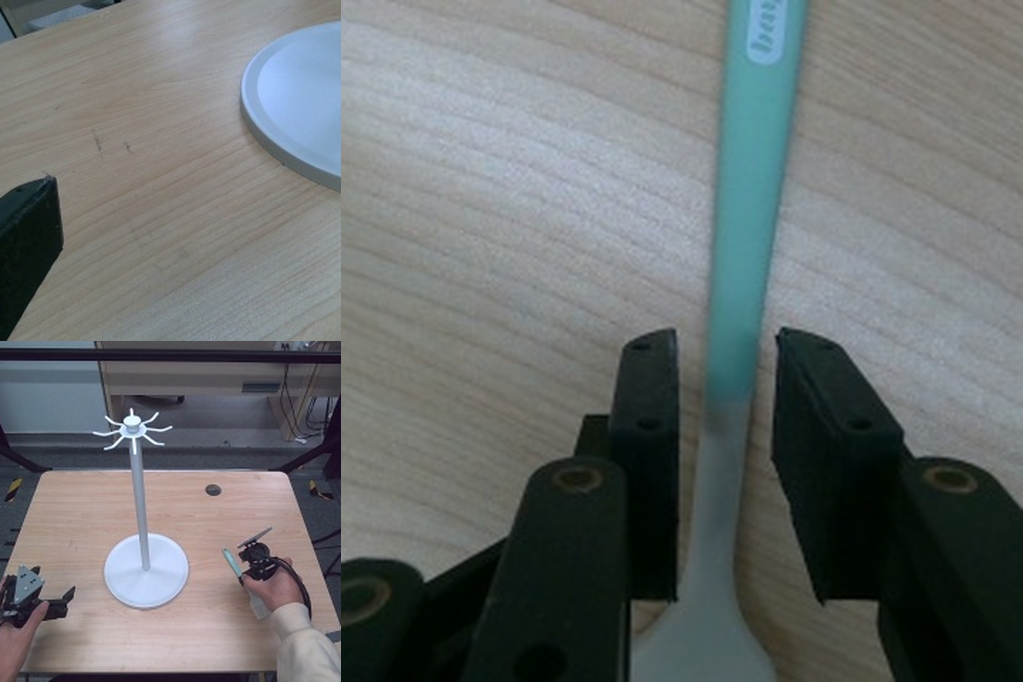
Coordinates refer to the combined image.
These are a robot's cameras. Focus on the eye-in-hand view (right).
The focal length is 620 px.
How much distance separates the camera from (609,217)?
0.12 m

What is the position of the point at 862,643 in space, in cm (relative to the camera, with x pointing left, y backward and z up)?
(-3.6, -12.4, -6.1)

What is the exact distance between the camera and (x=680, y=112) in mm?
125

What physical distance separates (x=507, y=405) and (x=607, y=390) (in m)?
0.02

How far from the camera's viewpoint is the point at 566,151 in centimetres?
12.5

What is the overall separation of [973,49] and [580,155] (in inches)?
3.23

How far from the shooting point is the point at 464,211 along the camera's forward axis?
0.12m

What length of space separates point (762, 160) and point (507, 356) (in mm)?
64

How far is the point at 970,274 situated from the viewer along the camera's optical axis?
4.88 inches

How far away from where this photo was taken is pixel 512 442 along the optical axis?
125 mm

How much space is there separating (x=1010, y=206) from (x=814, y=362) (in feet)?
0.22

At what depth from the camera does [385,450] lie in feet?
0.41

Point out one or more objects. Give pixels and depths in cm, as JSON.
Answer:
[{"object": "teal-handled utensil", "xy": [754, 171], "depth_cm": 12.0}]

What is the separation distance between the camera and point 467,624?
2.52 inches

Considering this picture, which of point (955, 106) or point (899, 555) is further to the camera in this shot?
point (955, 106)

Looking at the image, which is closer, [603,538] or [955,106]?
[603,538]

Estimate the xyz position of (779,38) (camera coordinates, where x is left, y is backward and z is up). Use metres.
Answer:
(-0.019, -0.118, 0.058)
